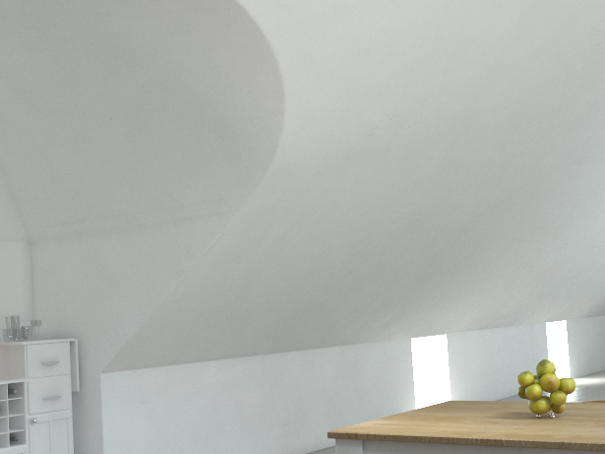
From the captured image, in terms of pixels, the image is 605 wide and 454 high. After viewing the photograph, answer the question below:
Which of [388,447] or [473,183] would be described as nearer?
[388,447]

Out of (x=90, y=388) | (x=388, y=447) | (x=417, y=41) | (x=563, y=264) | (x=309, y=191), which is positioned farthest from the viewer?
(x=563, y=264)

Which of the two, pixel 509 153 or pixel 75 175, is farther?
pixel 509 153

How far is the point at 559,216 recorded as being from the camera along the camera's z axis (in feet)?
29.4

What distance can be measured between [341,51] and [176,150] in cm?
121

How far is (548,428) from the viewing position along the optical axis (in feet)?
9.72

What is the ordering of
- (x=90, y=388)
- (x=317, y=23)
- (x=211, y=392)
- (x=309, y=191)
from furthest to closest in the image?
(x=211, y=392) > (x=90, y=388) > (x=309, y=191) > (x=317, y=23)

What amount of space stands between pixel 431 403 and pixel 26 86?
1994 centimetres

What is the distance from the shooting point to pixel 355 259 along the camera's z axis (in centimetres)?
684

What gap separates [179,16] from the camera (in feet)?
13.3

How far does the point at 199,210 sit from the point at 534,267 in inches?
224

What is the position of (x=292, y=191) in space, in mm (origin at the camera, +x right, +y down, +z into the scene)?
(-62, -219, 5409)

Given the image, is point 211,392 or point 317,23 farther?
point 211,392

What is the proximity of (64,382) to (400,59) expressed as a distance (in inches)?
122

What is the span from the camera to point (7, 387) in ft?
18.2

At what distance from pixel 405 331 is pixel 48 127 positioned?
16.4 ft

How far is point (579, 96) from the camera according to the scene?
679 centimetres

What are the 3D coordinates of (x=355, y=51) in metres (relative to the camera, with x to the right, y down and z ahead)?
(0.28, -0.92, 4.61)

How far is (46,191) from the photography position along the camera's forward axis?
5788 millimetres

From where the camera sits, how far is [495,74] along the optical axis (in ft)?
18.7

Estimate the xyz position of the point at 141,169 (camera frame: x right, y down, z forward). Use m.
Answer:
(-0.99, -0.35, 5.36)

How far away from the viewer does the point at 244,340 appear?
22.5 feet

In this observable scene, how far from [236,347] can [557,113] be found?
122 inches
